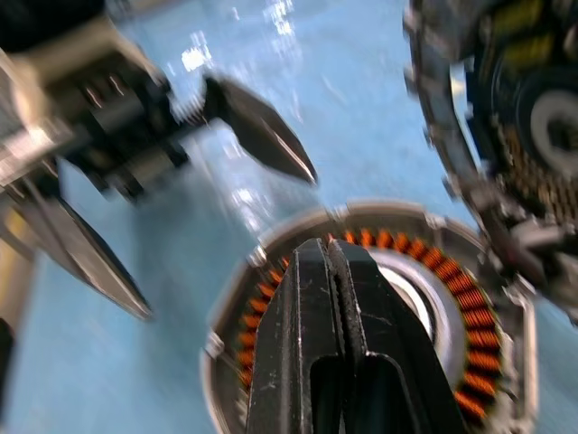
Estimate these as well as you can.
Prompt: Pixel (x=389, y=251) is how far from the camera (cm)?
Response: 12 cm

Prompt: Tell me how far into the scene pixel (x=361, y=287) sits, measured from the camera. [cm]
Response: 7 cm

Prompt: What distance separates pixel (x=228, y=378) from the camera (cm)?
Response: 11 cm

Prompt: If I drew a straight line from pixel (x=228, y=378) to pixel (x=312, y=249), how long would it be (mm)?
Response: 54 mm

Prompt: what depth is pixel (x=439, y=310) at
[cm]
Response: 10 cm

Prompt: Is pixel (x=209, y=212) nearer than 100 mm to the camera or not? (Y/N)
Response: N

